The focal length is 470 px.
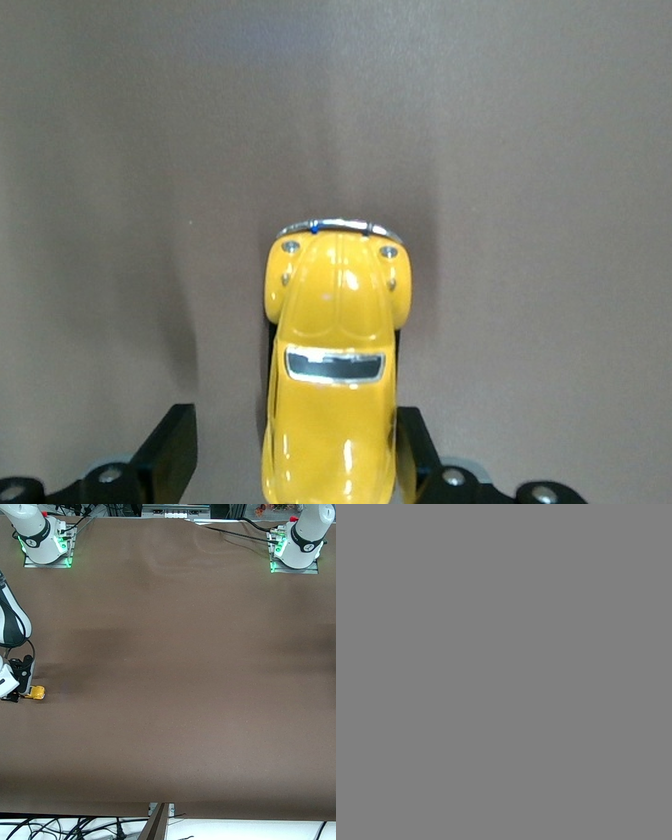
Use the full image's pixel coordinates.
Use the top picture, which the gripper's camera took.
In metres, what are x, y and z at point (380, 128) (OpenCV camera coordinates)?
(0.015, -0.041, 0.157)

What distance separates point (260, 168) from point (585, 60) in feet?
0.373

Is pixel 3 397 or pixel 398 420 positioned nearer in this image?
pixel 398 420

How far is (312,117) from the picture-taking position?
15.6 cm

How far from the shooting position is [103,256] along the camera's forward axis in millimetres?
160

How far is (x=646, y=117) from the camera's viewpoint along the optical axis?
0.159 meters

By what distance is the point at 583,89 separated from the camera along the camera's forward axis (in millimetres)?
157

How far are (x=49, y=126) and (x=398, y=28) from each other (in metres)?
0.119

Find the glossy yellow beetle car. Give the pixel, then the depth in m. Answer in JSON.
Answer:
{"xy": [334, 387], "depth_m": 0.137}

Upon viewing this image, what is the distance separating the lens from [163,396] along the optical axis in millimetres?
168

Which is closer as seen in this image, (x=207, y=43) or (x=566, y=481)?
(x=207, y=43)

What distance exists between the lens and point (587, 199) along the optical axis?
0.163 m

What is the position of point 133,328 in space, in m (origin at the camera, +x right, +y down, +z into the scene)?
(-0.071, 0.027, 0.164)

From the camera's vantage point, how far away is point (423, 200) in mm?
161

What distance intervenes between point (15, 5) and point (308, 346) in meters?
0.142

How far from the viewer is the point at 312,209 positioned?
161 mm

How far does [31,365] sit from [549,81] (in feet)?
0.670
